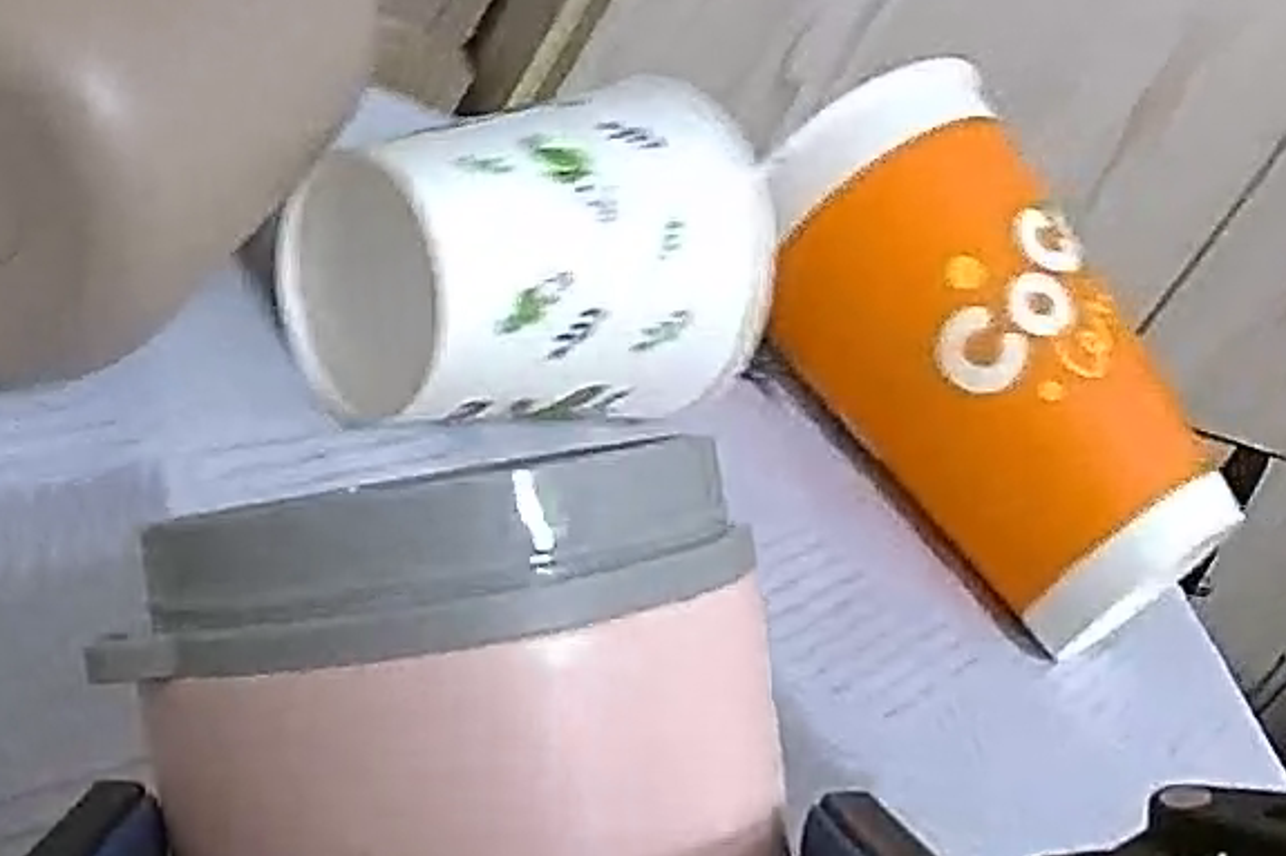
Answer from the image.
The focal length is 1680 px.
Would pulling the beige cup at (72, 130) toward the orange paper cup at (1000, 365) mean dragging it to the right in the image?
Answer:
yes
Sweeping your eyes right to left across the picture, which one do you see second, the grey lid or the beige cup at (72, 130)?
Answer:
the beige cup
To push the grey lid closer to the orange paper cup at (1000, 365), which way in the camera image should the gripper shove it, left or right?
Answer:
right
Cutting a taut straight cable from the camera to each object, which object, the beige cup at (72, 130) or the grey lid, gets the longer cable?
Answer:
the beige cup
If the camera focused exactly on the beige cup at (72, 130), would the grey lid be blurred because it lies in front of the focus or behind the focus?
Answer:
in front of the focus
